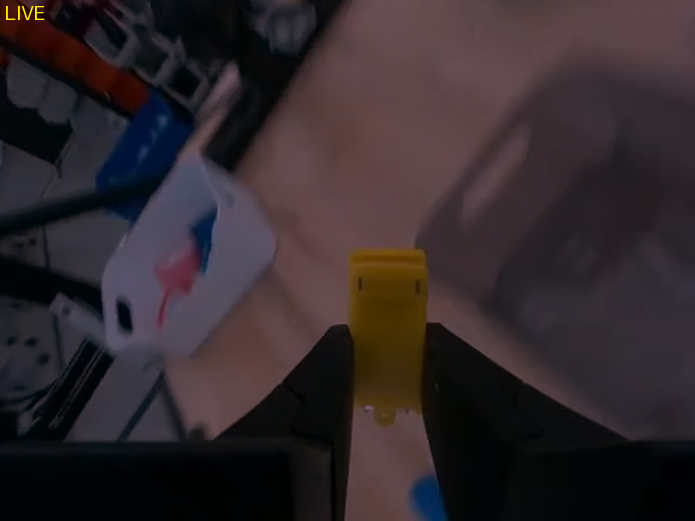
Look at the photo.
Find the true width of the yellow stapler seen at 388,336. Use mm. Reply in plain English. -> Side to side, the width of the yellow stapler seen at 388,336 is about 15 mm.
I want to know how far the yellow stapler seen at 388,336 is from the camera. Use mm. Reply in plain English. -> The picture puts the yellow stapler seen at 388,336 at a depth of 98 mm.
